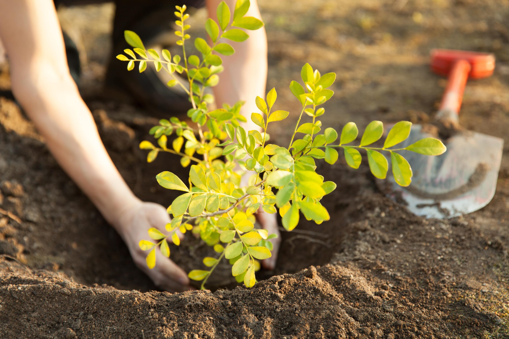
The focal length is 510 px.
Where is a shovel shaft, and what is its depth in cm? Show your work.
Location: (454, 90)
Endpoints: (446, 118), (463, 60)
Span in pixels = √((463 - 446)² + (118 - 60)²) = 60 px
Real span ≈ 12.6 cm
Distance from the camera = focal length × real span / span in pixels = 510 × 12.6 / 60 = 107.1 cm
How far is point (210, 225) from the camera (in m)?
0.649
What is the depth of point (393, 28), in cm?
155.9
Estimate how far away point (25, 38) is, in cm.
71.8
